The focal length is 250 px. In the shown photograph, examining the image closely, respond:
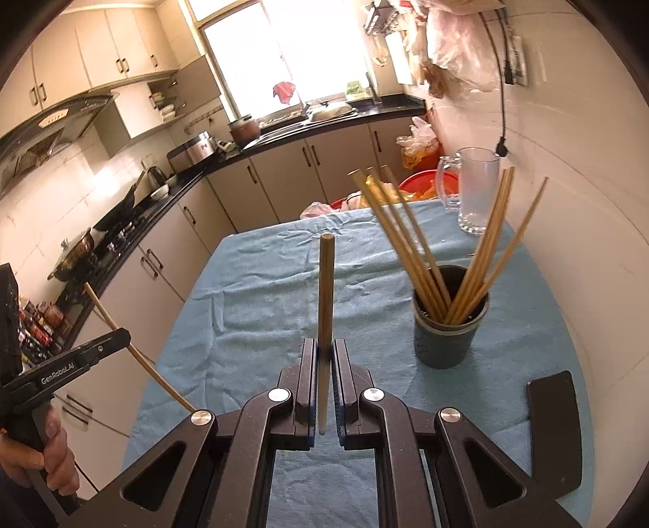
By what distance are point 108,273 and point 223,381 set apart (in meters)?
0.880

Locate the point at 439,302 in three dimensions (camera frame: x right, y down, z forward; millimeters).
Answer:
(130, 23, 249)

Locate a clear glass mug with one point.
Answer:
(476, 191)

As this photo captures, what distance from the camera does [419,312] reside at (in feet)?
0.745

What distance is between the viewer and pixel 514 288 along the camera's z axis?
0.297 m

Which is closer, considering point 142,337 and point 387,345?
point 387,345

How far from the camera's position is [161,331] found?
40.60 inches

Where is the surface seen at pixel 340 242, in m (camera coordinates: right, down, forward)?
(0.043, -0.077, 0.494)

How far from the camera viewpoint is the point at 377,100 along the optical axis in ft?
4.489

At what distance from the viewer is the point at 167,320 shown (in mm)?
1078

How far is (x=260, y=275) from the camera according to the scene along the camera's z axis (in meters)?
0.494

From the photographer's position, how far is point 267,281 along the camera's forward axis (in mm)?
475

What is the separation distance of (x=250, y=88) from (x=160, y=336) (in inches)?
74.77

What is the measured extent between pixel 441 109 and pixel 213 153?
1.472 metres

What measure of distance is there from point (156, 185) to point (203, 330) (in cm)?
165.8

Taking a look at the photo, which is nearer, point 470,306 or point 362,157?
point 470,306

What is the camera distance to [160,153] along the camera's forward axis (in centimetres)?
159.8

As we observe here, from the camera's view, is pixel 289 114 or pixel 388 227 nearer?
pixel 388 227

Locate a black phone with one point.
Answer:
(555, 431)

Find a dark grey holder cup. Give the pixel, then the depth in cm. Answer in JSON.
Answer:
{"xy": [448, 337], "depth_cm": 21.0}
